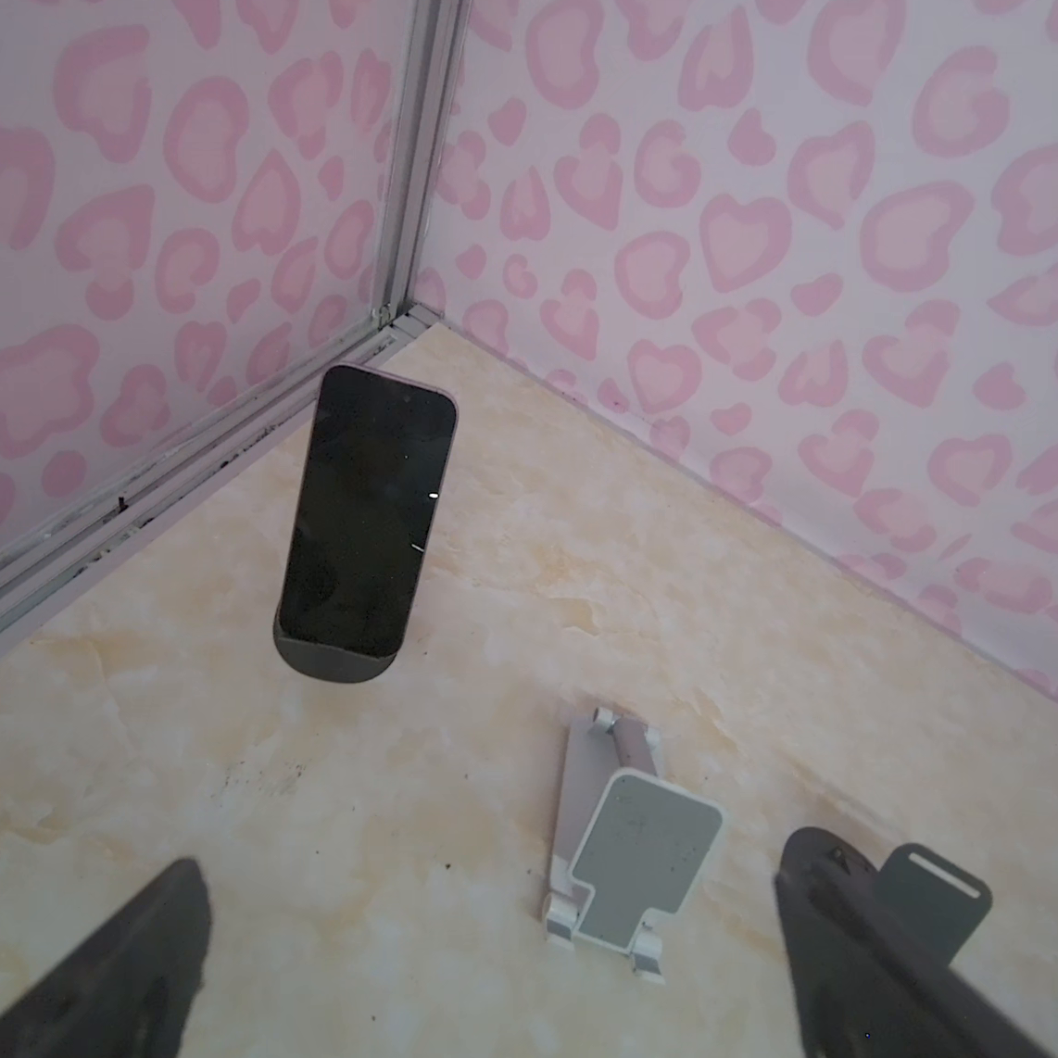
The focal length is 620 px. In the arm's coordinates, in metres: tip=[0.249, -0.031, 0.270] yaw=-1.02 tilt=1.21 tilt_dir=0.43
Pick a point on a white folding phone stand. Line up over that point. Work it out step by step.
White folding phone stand: pixel (638, 829)
Going straight down, the gripper lands at: (310, 1056)
Gap right in the image ≈ 0.142 m
Gap up in the image ≈ 0.082 m
Image right, in the arm's axes = (cos(yaw), sin(yaw)) = (cos(-1.02), sin(-1.02)) = (0.523, -0.852)
Image up, in the arm's axes = (-sin(yaw), cos(yaw)) = (0.852, 0.523)
Move = gap right × image right + gap up × image up = 0.142 × (0.523, -0.852) + 0.082 × (0.852, 0.523) = (0.144, -0.078) m
Target = tip + move = (0.249, -0.031) + (0.144, -0.078) = (0.393, -0.109) m
Distance to move = √(0.144² + (-0.078)²) = 0.164 m
Lined up before the move (within 0.02 m)? 0.164 ≥ 0.02, so no
